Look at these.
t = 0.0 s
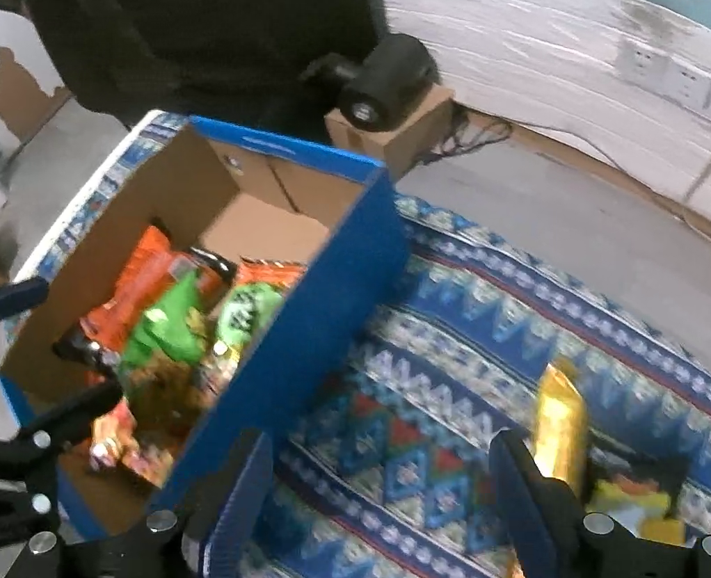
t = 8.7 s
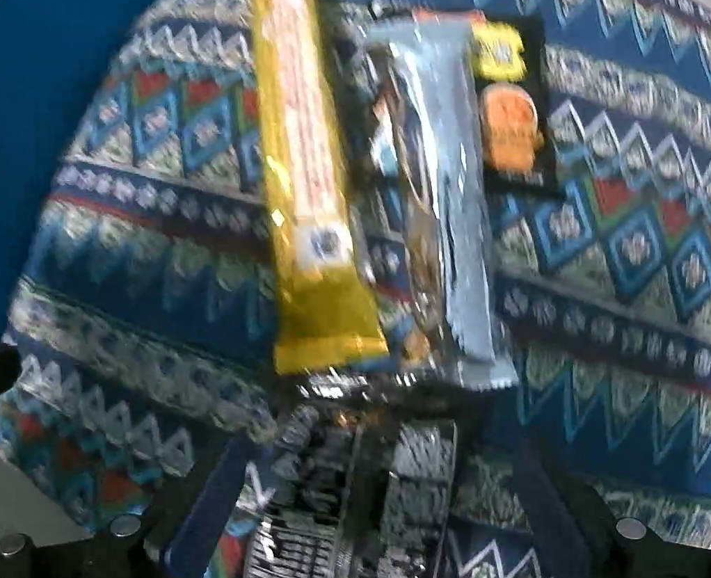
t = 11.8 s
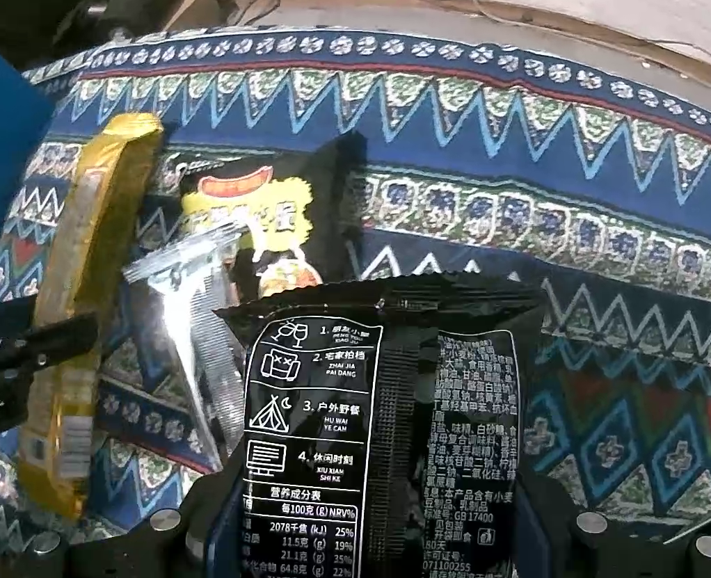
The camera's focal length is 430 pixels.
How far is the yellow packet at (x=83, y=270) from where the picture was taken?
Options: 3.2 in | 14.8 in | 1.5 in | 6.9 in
6.9 in
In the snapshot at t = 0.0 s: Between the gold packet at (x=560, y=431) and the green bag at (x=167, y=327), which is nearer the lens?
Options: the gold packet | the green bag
the gold packet
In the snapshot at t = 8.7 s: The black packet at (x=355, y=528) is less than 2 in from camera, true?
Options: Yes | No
No
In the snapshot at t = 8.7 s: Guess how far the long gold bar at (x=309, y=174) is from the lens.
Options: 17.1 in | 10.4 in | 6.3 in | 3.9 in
6.3 in
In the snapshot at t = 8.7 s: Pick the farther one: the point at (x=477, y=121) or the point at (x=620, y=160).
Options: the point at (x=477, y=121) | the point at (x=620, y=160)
the point at (x=620, y=160)
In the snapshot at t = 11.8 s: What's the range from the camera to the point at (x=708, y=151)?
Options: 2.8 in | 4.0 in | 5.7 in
5.7 in
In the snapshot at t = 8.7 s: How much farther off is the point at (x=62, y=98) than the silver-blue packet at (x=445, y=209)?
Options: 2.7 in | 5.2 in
2.7 in
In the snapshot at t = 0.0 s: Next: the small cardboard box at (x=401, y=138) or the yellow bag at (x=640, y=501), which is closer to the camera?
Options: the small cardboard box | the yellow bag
the yellow bag
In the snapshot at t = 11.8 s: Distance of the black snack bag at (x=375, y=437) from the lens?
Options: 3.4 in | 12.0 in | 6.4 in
3.4 in
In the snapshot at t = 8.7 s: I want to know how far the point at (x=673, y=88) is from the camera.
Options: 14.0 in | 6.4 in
6.4 in
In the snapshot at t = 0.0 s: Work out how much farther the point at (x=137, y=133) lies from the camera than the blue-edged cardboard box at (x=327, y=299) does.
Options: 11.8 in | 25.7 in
11.8 in
